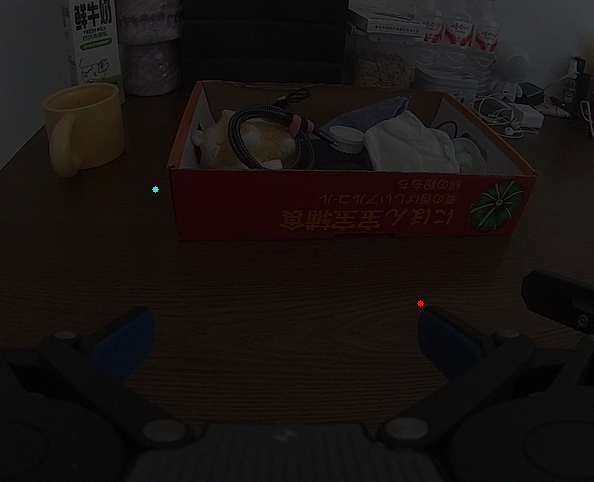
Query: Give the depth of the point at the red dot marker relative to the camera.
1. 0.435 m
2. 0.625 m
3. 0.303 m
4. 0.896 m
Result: 3.
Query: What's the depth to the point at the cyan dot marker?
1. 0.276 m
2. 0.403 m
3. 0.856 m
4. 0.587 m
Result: 2.
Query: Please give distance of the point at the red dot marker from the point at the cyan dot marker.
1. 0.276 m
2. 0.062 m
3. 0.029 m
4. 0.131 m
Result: 1.
